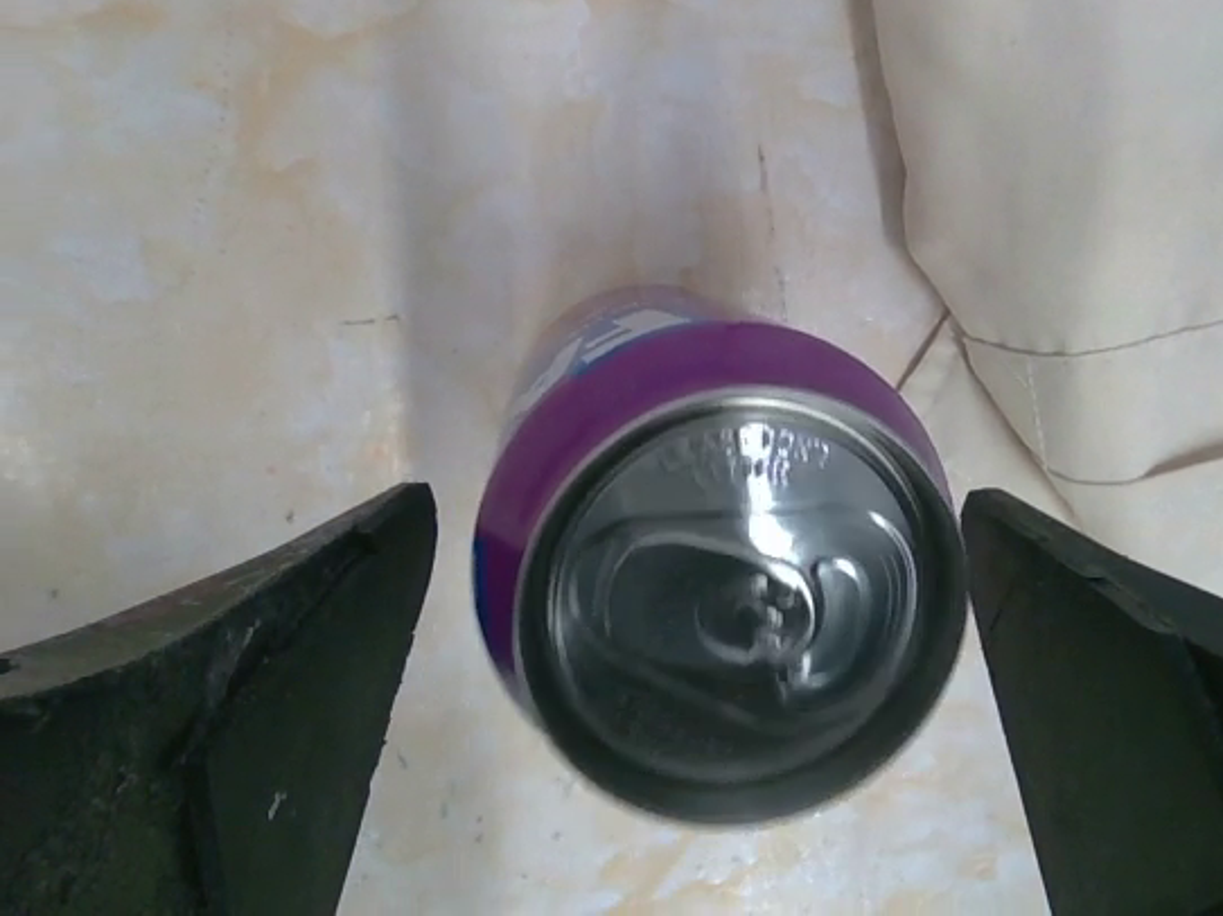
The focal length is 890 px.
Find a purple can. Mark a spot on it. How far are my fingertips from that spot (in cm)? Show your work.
Where the fingertips would meet: at (699, 502), depth ~ 14.9 cm
Purple can: at (718, 576), depth ~ 10.1 cm
Ahead = object depth - fingertip depth = 10.1 - 14.9 = -4.8 cm
Right of the fingertips ~ 0.3 cm
Down from the fingertips ~ 0.2 cm
Distance = sqrt(ahead**2 + right**2 + down**2) = sqrt((-4.8)**2 + 0.3**2 + 0.2**2) = 4.8 cm
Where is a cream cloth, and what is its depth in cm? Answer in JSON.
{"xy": [1165, 57], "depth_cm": 17.5}
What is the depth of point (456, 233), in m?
0.198
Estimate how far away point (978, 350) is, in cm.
21.1
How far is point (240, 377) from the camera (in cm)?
19.5
